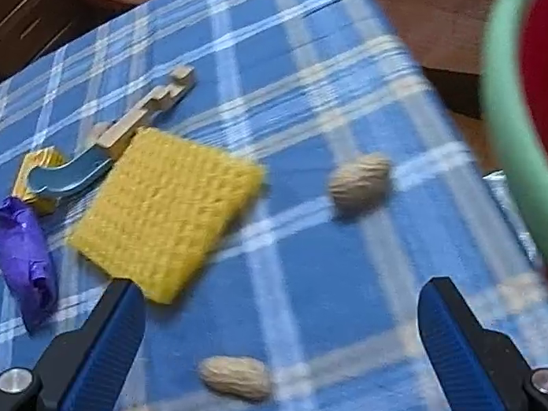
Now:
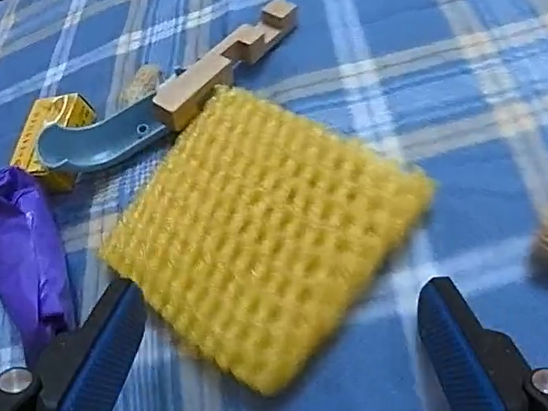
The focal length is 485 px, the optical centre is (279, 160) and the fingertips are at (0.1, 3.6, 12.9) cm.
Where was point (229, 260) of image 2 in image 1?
[139, 229]
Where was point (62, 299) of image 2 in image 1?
[46, 270]
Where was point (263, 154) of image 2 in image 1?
[161, 164]
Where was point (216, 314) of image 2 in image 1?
[131, 260]
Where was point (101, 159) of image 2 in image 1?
[71, 186]
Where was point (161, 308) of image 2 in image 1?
[102, 263]
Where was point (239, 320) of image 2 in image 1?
[142, 260]
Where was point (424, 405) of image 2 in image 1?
[263, 306]
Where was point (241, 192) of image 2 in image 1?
[148, 189]
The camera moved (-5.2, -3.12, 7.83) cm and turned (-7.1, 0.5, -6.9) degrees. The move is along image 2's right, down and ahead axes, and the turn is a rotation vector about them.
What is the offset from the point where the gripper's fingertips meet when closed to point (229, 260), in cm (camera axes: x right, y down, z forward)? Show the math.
In image 1: (139, 229)
Lens distortion: small
Corrected for the turn = (139, 229) rotated by (7.1, -0.5, 6.9) degrees = (132, 151)
Shift in y = 151 − 260 = -109 px
Pixels from centre = 151 − 160 = -9 px
Depth = (focal length × move down − pixels from centre × move ahead) ÷ shift = (485 × (-3.12) − (-9) × 7.83) ÷ (-109) = (-1513.2 − (-70.47)) ÷ (-109) = -1442.73 ÷ (-109) = 13.2 cm
Right of the camera = (x − centre x) × depth ÷ focal length = (229 − 279) × 13.2 ÷ 485 = -1.4 cm
Down from the camera = (y − centre y) × depth ÷ focal length = (260 − 160) × 13.2 ÷ 485 = 2.7 cm
Offset = (right, down, depth) − fingertips = (-1.4, 2.7, 13.2) − (0.1, 3.6, 12.9) = (-1.5, -0.9, 0.3) cm
Between the fingers? yes
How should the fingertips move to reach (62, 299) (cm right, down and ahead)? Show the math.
In image 1: (46, 270)
Lens distortion: large, but it mostly cancels out here
Corrected for the turn = (46, 270) rotated by (7.1, -0.5, 6.9) degrees = (37, 180)
Shift in y = 180 − 299 = -119 px
Pixels from centre = 180 − 160 = 20 px
Depth = (focal length × move down − pixels from centre × move ahead) ÷ shift = (485 × (-3.12) − 20 × 7.83) ÷ (-119) = (-1513.2 − 156.6) ÷ (-119) = -1669.8 ÷ (-119) = 14.0 cm
Right of the camera ≈ -7.0 cm
Down from the camera ≈ 4.5 cm
Offset = (right, down, depth) − fingertips = (-7.0, 4.5, 14.0) − (0.1, 3.6, 12.9) = (-7.1, 0.9, 1.1) cm
Between the fingers? no
